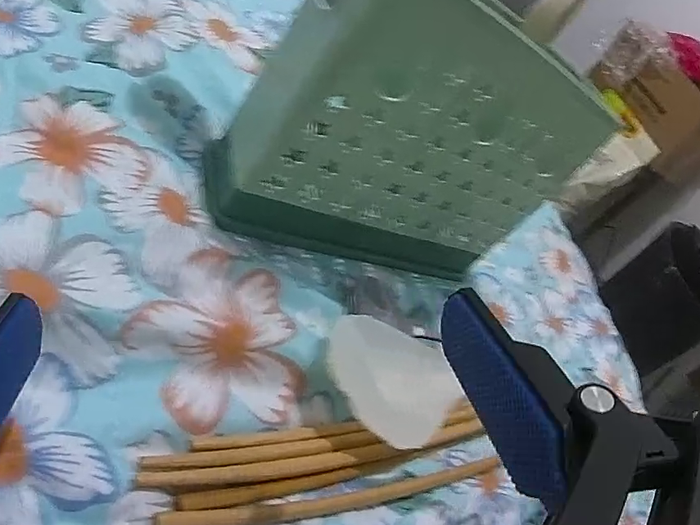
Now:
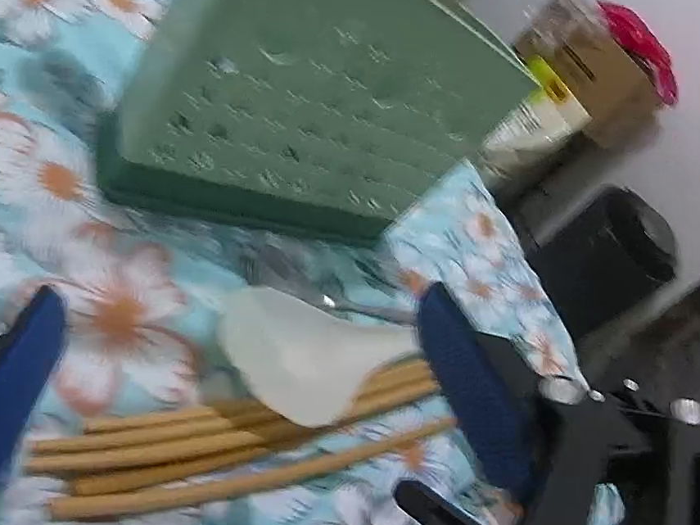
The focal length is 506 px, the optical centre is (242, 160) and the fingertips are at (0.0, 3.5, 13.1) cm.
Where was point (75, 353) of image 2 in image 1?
[186, 373]
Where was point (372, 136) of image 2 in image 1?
[469, 173]
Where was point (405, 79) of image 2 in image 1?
[503, 118]
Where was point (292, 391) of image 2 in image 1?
[386, 416]
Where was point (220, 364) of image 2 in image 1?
[321, 388]
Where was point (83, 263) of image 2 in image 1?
[198, 287]
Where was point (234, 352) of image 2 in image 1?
[339, 377]
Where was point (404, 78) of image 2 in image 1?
[503, 118]
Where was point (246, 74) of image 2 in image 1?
[358, 111]
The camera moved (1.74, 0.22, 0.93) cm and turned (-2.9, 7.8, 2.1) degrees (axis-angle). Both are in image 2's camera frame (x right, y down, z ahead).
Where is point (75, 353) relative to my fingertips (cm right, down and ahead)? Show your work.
Match in image 1: (186, 373)
Lens distortion: too large to triangulate
Depth by eye ≈ 15.8 cm
Right of the camera ≈ -5.7 cm
Down from the camera ≈ 6.6 cm
From the fingertips = (right, down, depth) - fingertips = (-5.7, 6.6, 15.8) - (0.0, 3.5, 13.1) = (-5.7, 3.1, 2.7) cm
Is that point where the fingertips would close? no
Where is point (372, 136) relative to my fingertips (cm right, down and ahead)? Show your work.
Match in image 1: (469, 173)
Lens distortion: too large to triangulate
Depth by eye ≈ 23.3 cm
Right of the camera = (x - centre x) * depth / focal length = (372 - 242) * 23.3 / 506 = 6.0 cm
Down from the camera = (y - centre y) * depth / focal length = (136 - 160) * 23.3 / 506 = -1.1 cm
From the fingertips = (right, down, depth) - fingertips = (6.0, -1.1, 23.3) - (0.0, 3.5, 13.1) = (6.0, -4.6, 10.2) cm
Is that point where the fingertips would close? no
